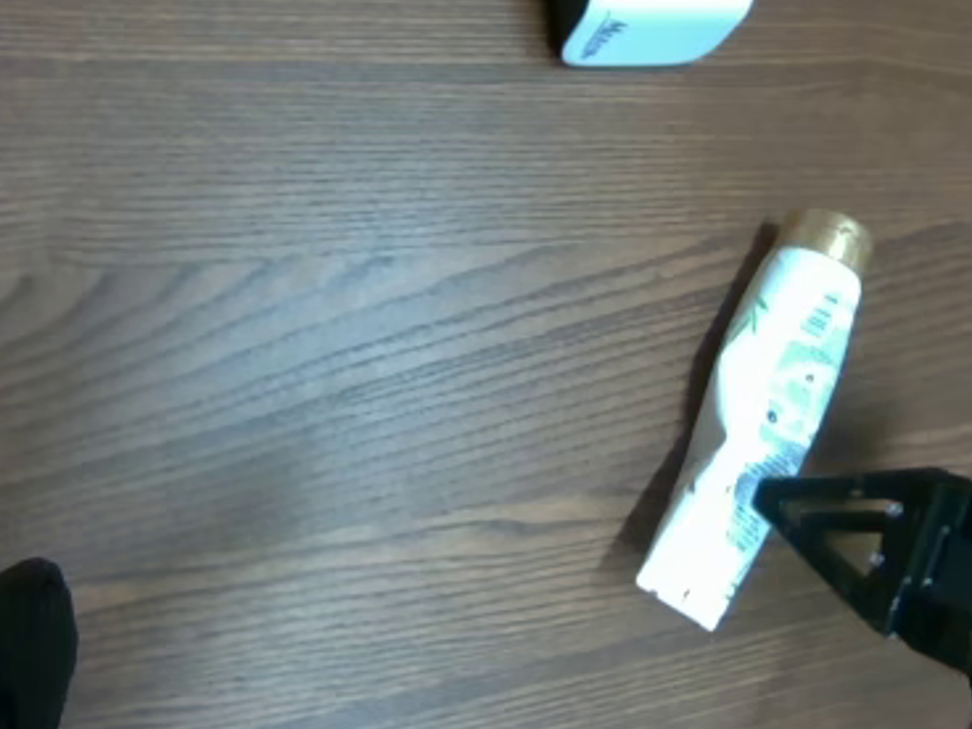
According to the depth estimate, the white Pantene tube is 41.8 centimetres from the camera.
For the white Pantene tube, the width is 5.4 centimetres.
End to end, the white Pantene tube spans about 21.4 centimetres.
